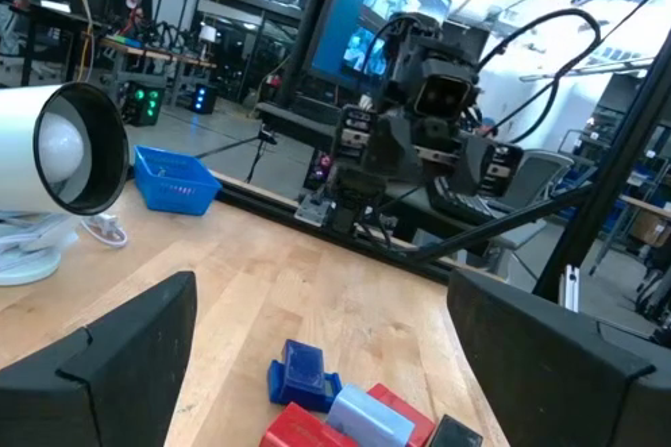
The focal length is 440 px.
Give the end-effector-frame move to the light blue plug block, all three parts.
a) right: 4.6 cm, down: 18.4 cm and forward: 13.7 cm b) left: 4.6 cm, up: 18.4 cm and forward: 13.7 cm c) left: 4.6 cm, down: 18.4 cm and forward: 13.7 cm d) right: 4.6 cm, up: 18.4 cm and forward: 13.7 cm
a) right: 4.6 cm, down: 18.4 cm and forward: 13.7 cm
How far do the arm's fingertips sit from the red cube at x=305, y=428?
a) 22.7 cm b) 13.7 cm
a) 22.7 cm
